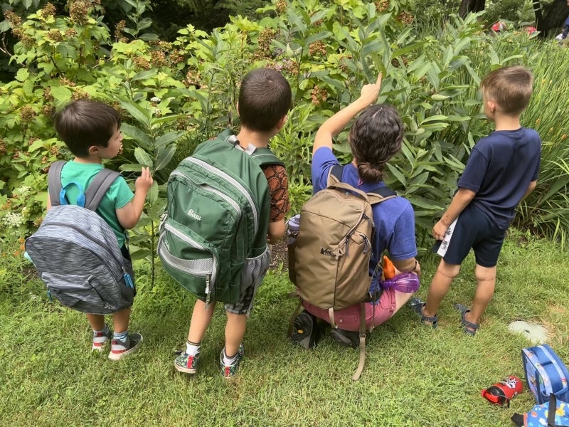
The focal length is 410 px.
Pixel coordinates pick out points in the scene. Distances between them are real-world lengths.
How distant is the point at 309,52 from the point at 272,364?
245 cm

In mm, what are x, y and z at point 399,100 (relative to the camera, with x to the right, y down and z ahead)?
(835, -820, 2986)

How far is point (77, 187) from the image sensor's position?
1.88 metres

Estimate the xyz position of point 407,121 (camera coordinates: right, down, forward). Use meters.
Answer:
(0.87, -0.66, 2.92)

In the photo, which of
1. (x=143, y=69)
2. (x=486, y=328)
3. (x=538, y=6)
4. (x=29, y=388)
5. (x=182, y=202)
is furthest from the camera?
(x=538, y=6)

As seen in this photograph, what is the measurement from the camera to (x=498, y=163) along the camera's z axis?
7.20 feet

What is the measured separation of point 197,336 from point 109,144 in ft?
3.56

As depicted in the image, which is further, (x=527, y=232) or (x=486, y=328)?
(x=527, y=232)

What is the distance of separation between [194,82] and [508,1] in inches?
482

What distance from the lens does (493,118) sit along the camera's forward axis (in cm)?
228

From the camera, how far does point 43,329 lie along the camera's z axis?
101 inches

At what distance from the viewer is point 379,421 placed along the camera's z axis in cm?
213

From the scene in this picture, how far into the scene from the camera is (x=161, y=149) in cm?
255

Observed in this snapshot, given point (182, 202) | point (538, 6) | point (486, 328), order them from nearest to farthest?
point (182, 202) < point (486, 328) < point (538, 6)

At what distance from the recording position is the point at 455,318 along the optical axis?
2873 millimetres

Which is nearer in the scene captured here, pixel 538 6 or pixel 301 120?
pixel 301 120

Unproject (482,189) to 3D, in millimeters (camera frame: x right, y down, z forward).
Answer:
(1124, -135, 2330)

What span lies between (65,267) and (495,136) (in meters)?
2.24

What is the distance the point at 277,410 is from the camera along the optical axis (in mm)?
2164

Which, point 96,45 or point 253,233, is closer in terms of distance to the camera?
point 253,233

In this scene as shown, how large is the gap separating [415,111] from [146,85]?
7.68ft

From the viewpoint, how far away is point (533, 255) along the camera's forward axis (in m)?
3.60

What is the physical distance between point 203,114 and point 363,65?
4.31 feet
